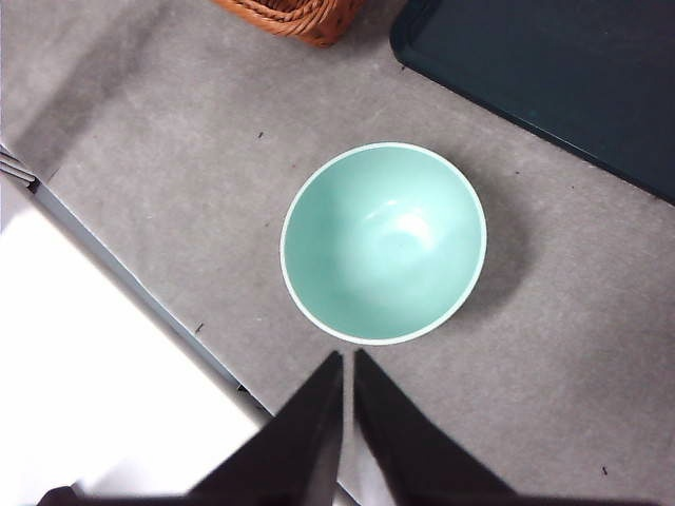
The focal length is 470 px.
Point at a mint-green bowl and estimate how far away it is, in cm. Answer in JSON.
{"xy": [385, 236], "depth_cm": 33.2}
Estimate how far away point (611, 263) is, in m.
0.284
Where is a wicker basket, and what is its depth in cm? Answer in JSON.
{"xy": [317, 21], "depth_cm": 32.4}
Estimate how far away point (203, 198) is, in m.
0.388
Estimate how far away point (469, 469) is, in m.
0.071
